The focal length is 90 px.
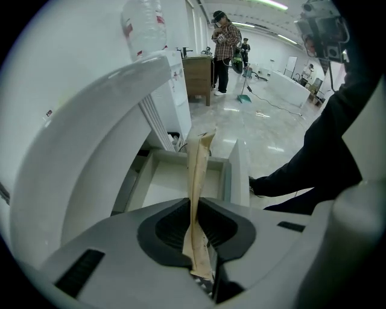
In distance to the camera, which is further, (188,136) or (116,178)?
(188,136)

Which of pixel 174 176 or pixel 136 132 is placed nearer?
pixel 136 132

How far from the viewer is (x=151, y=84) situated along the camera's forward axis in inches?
4.54

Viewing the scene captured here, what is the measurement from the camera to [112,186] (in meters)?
0.117

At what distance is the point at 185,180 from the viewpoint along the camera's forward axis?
27.2 cm

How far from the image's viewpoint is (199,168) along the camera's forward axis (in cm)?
11.1

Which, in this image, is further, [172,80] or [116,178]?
[172,80]

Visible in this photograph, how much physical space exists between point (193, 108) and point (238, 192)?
1.518 metres

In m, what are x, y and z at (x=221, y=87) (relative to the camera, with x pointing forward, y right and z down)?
(1.575, 0.595, -1.347)

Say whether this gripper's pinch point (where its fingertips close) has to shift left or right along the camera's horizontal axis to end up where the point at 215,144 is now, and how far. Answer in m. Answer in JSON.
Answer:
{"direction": "right", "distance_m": 0.244}

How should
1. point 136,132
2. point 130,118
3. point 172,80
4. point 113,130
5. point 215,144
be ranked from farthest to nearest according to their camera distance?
1. point 215,144
2. point 172,80
3. point 136,132
4. point 130,118
5. point 113,130

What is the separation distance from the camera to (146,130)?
19.6 cm

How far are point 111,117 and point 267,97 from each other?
111.85 inches

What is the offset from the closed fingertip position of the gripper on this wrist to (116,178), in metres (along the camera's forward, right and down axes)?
(0.016, -0.140, -0.010)

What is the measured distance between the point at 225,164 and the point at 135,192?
0.821ft

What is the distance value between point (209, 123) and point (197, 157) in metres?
1.180

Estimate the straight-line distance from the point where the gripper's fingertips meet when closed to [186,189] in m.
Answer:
0.161

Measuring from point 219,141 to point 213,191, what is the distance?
84.2 centimetres

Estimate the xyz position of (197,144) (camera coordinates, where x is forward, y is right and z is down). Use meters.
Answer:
(0.119, 0.007, -0.012)

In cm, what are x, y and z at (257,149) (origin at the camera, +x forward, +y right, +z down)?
(93.0, 74.6, -4.8)

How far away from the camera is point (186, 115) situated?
35.71 inches

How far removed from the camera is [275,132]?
1046 millimetres

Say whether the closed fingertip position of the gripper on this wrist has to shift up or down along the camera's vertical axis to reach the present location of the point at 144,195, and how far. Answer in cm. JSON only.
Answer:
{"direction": "down", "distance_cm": 7.3}

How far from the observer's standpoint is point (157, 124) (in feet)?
0.763

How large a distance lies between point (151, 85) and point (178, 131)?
30.03 inches

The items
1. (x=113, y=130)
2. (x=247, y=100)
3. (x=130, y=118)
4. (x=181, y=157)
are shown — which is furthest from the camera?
(x=247, y=100)

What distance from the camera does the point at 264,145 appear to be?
37.29 inches
